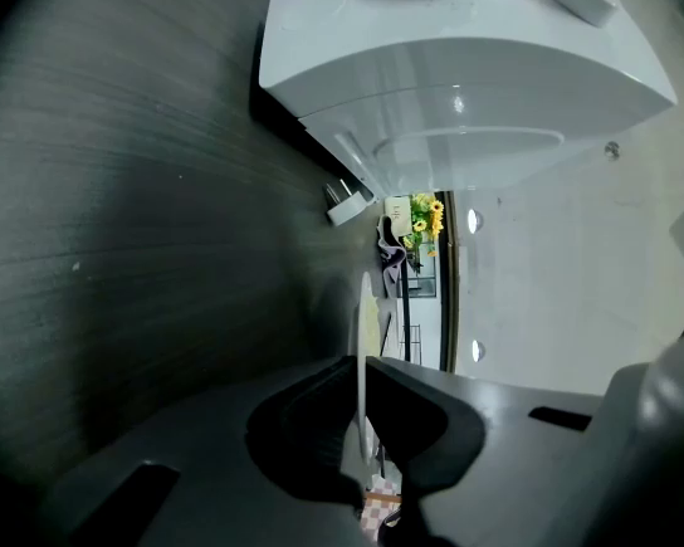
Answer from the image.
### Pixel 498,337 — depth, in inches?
142.1 in

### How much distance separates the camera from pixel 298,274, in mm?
121 mm

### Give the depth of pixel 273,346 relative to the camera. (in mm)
94 mm

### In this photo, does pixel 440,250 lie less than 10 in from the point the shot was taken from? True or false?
False

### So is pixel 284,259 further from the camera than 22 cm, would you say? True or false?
False

